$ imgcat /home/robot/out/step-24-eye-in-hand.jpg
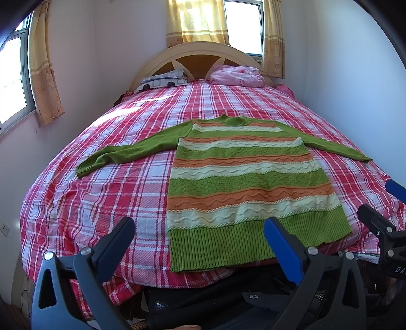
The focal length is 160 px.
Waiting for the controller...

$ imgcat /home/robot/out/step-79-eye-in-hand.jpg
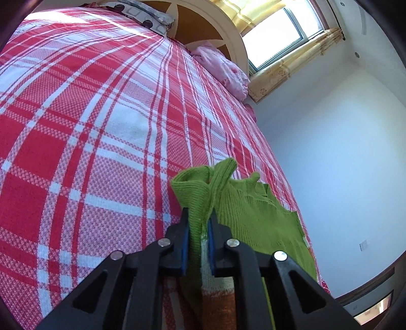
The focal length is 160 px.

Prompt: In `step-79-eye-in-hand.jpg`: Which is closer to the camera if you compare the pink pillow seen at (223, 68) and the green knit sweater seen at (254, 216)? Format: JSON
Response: {"value": "green knit sweater"}

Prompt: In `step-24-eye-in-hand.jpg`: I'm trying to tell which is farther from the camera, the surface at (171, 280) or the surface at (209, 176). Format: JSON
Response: {"value": "surface at (209, 176)"}

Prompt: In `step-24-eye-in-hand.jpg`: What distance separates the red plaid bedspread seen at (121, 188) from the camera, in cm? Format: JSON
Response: {"value_cm": 34.1}

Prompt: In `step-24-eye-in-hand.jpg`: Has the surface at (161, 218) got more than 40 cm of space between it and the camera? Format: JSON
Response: {"value": false}

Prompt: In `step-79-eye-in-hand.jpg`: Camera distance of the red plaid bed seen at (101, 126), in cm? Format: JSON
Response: {"value_cm": 10.6}

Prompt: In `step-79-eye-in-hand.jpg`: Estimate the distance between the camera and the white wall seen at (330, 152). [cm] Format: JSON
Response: {"value_cm": 123.3}

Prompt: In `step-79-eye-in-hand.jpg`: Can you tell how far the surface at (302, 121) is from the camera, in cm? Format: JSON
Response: {"value_cm": 159.4}

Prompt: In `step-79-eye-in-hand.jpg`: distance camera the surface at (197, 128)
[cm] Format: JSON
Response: {"value_cm": 23.5}

